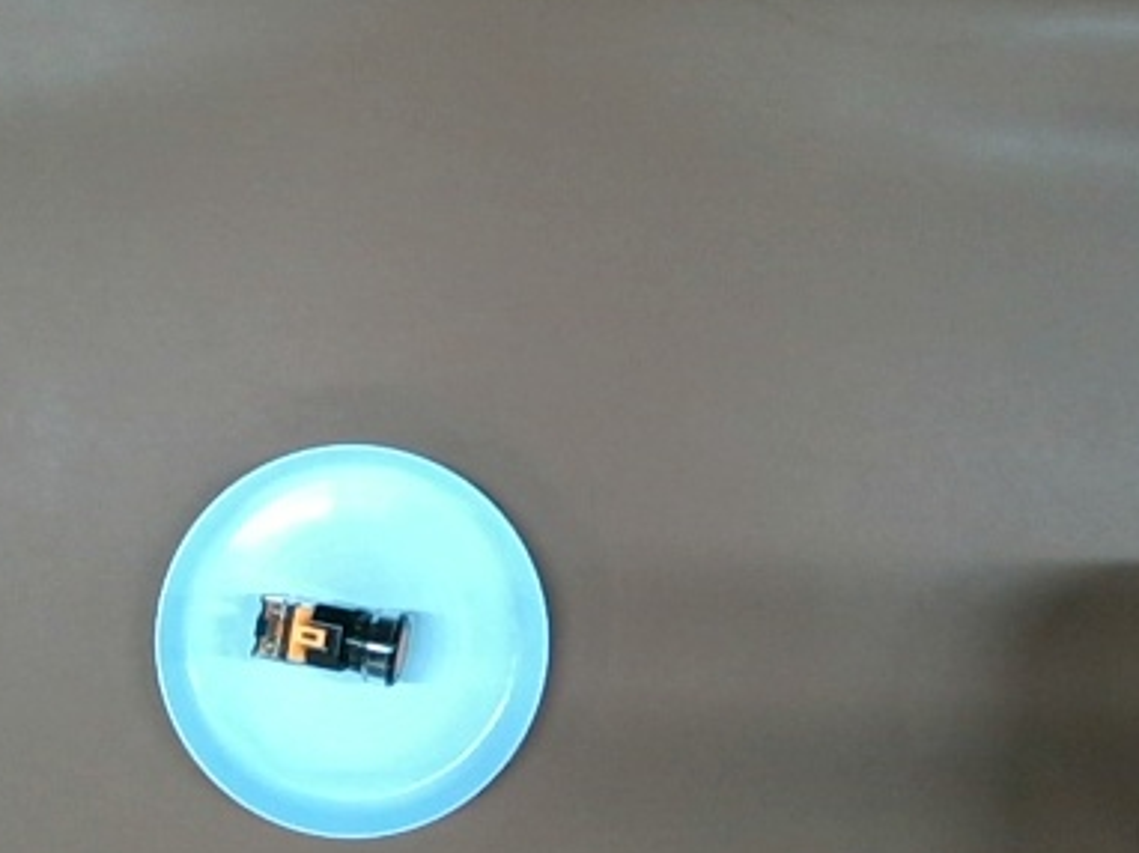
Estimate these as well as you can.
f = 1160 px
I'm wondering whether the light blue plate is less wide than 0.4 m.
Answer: yep
